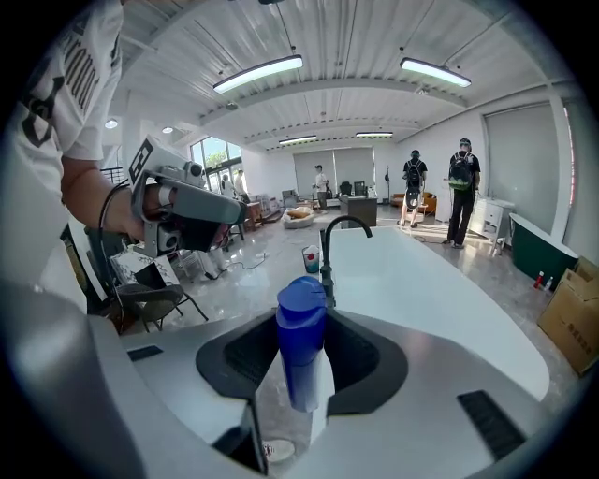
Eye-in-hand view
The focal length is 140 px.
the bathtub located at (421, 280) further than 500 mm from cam yes
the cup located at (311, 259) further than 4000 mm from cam no
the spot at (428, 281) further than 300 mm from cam yes
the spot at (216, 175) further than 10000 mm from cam no
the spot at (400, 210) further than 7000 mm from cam no
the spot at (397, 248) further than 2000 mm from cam no
